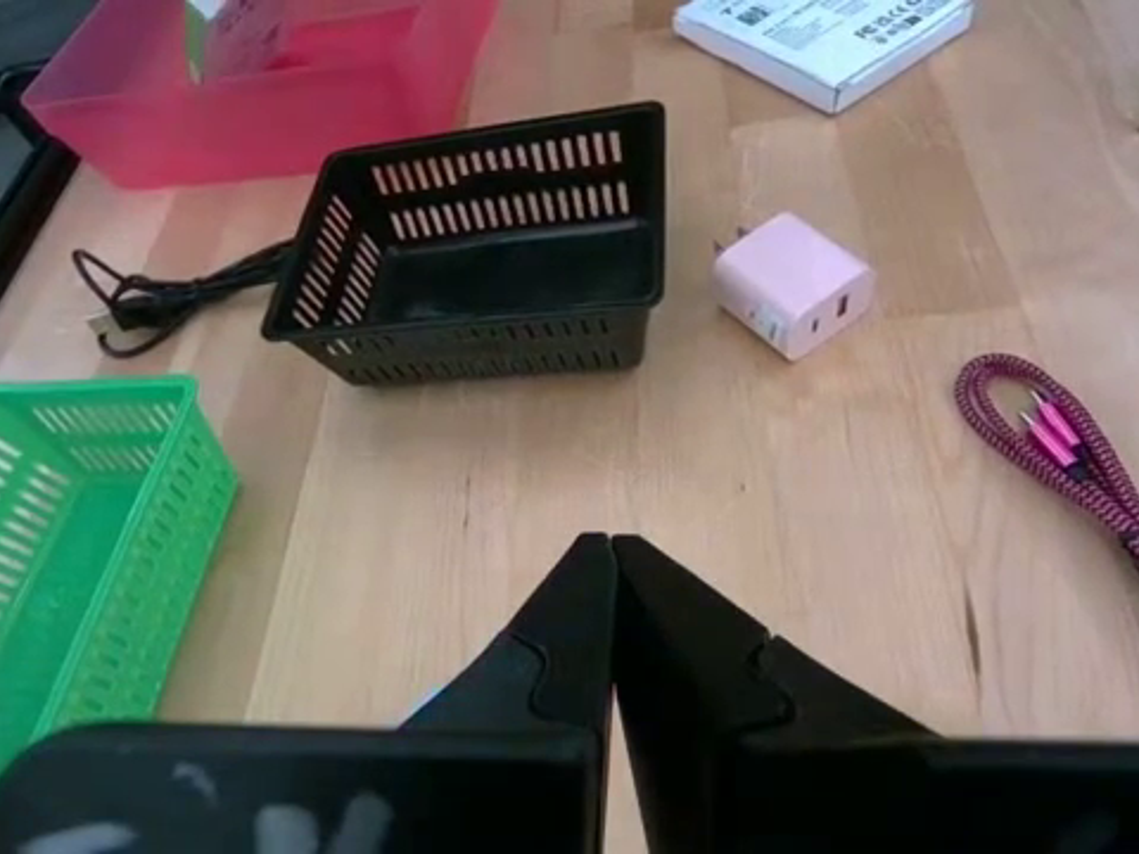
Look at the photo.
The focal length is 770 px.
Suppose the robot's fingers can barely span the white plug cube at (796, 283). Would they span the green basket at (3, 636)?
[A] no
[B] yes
[A]
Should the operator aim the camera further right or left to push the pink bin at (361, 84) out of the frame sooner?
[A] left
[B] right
[B]
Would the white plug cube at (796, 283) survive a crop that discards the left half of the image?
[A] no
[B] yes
[B]
